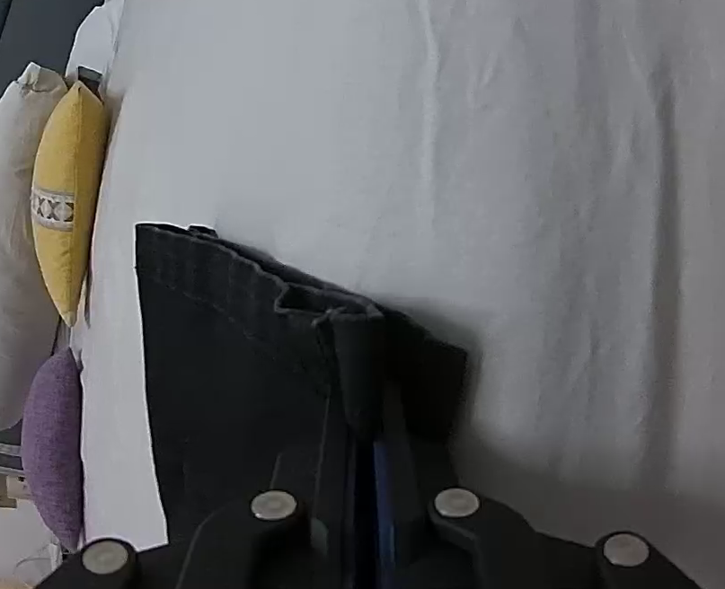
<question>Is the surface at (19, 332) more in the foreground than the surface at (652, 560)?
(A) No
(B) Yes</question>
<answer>(A)</answer>
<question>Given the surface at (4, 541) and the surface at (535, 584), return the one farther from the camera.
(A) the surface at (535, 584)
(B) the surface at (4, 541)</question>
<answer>(B)</answer>
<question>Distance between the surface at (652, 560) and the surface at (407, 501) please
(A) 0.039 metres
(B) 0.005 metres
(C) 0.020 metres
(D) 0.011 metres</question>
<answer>(A)</answer>
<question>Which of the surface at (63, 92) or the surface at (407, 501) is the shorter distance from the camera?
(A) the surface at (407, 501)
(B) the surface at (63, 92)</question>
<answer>(A)</answer>
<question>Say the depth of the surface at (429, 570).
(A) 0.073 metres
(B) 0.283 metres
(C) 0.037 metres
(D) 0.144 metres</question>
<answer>(A)</answer>
